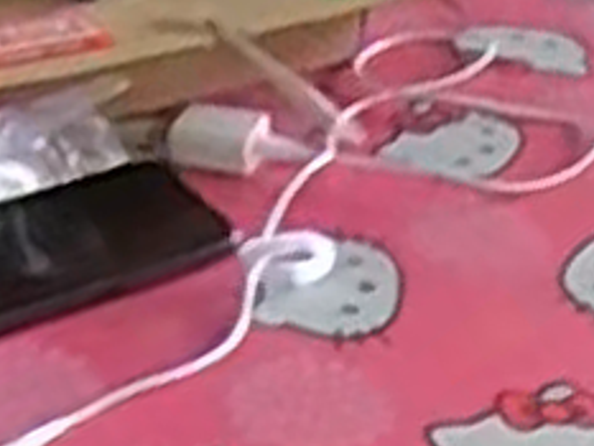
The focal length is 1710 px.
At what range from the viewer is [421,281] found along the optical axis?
2.526 ft

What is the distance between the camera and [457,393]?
69.1cm

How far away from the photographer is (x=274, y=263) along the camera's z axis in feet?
2.470

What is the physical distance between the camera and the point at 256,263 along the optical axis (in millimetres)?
752

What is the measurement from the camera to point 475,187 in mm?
851

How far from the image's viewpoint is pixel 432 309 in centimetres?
75.3

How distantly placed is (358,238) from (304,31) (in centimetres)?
14.2

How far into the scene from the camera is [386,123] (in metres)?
0.903

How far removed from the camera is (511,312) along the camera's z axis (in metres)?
0.748

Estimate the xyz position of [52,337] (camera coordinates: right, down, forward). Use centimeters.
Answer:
(-9.8, 4.6, 71.9)

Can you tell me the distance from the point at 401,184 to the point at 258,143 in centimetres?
7.3

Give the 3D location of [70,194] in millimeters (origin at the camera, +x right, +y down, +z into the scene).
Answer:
(-103, -13, 812)

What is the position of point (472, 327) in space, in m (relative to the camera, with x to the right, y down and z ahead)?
(0.076, 0.045, 0.739)

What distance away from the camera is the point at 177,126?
2.826 ft
